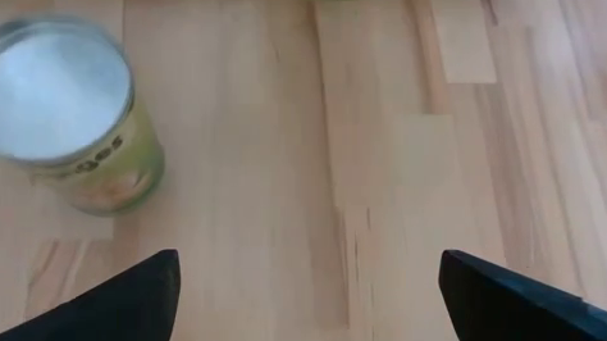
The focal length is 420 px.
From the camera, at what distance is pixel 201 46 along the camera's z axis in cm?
29.1

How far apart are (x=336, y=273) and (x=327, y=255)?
12mm

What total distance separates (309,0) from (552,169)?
0.710 ft

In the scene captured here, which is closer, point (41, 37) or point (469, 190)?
point (41, 37)

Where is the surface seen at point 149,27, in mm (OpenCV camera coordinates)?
(-108, -100, 289)

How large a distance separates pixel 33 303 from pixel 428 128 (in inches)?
10.78

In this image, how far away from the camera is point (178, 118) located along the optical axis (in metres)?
0.271

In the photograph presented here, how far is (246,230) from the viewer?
0.256 m

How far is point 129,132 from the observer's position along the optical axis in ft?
0.596

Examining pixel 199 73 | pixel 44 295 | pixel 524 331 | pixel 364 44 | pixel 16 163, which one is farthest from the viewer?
pixel 364 44

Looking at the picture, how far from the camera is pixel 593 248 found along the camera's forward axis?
11.62 inches

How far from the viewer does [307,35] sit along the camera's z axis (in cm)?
31.0

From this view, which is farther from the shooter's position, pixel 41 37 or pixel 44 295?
pixel 44 295

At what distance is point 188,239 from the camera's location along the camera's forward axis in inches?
9.75

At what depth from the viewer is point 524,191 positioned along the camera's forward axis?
299 mm

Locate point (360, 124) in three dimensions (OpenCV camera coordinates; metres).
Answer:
(0.039, -0.031, 0.293)

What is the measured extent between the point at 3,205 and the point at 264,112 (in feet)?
0.560
